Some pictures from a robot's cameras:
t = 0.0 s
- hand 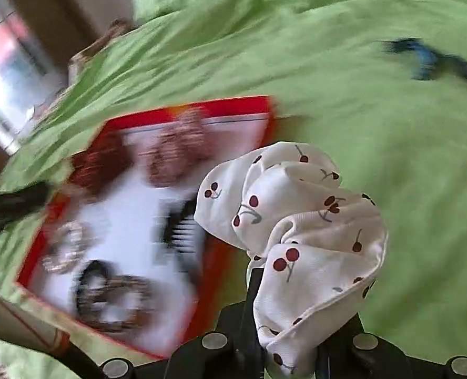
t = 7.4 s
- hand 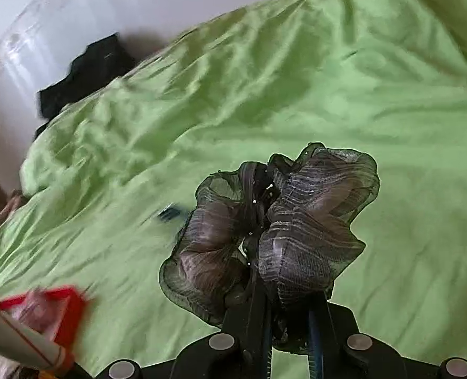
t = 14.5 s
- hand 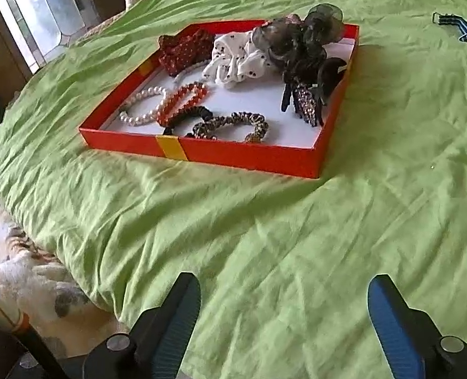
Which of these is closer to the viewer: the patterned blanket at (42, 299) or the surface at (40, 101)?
the patterned blanket at (42, 299)
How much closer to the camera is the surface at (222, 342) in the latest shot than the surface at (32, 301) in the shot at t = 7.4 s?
200 millimetres
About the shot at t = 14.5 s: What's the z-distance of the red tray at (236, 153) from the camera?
roughly 252 millimetres
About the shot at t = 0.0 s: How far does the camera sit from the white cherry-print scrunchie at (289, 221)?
roughly 89 millimetres
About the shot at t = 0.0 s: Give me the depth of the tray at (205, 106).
roughly 364 millimetres
